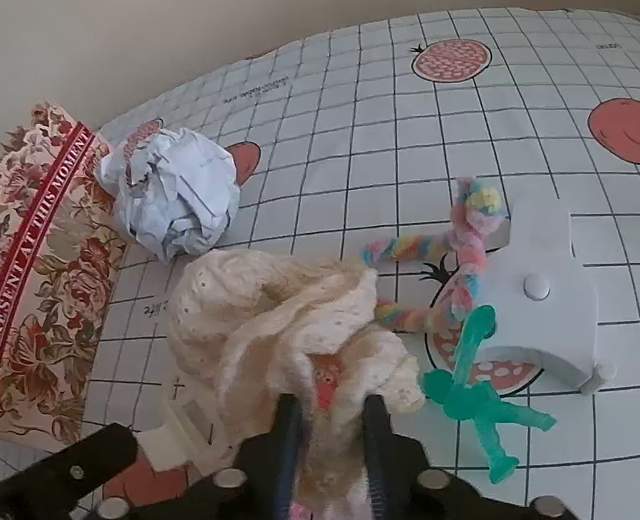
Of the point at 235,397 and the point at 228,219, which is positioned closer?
the point at 235,397

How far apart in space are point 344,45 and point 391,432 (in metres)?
0.342

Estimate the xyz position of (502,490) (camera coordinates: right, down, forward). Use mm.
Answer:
(70, 86, 117)

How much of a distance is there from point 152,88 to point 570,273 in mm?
559

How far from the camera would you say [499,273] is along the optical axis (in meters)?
0.142

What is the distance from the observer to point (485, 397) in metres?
0.126

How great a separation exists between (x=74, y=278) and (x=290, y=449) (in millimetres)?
218

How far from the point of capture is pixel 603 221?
157mm

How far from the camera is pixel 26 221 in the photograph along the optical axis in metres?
0.197

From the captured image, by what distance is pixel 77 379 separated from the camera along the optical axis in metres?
0.215

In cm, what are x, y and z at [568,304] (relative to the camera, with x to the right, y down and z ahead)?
(9.6, 1.5, 12.6)

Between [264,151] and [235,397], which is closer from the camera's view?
[235,397]

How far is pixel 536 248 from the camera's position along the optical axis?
142mm

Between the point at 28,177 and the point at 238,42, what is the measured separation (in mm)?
328

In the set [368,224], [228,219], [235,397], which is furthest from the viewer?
[228,219]

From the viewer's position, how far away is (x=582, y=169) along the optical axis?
0.176 meters

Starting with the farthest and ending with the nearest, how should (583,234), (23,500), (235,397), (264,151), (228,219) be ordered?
(264,151) > (228,219) > (583,234) > (235,397) > (23,500)

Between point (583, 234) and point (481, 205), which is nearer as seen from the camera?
point (481, 205)

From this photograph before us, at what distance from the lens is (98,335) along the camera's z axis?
241mm

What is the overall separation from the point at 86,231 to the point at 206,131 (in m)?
0.141

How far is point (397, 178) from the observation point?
0.708 feet

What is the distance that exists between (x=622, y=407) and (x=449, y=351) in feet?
0.270

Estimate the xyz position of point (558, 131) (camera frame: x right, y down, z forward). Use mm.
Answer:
(144, -83, 195)
